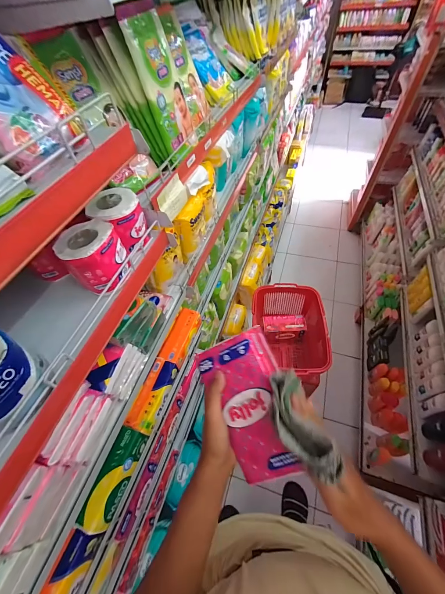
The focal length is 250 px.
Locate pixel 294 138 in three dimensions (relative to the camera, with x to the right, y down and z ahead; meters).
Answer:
(0.680, -1.500, 2.381)

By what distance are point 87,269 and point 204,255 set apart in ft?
1.497

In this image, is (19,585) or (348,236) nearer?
(19,585)

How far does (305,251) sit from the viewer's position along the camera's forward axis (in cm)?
209.1

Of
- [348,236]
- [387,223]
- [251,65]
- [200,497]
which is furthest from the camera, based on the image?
[348,236]

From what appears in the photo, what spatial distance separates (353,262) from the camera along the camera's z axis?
1.859m

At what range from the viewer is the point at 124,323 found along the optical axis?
1.612 feet

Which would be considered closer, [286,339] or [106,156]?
[106,156]

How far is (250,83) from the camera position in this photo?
88.2 cm

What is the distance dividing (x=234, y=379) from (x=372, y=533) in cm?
21.8

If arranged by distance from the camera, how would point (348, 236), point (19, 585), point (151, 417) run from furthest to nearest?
point (348, 236) > point (151, 417) > point (19, 585)

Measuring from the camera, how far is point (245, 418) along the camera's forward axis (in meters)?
0.342

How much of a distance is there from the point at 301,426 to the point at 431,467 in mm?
941

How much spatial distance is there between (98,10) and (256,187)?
1.118m

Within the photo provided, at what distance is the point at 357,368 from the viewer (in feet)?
4.823

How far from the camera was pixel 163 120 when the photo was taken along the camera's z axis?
512 millimetres

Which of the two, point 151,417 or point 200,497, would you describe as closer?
point 200,497

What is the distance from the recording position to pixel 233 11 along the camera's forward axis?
0.885 m

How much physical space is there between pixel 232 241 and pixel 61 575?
1.100m

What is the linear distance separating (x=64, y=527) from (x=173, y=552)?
0.248m

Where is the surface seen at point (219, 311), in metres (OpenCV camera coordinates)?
(-0.013, 0.069, 1.186)

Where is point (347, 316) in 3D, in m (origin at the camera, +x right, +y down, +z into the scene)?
(0.817, 0.124, 1.638)

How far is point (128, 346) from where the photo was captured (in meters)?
0.519
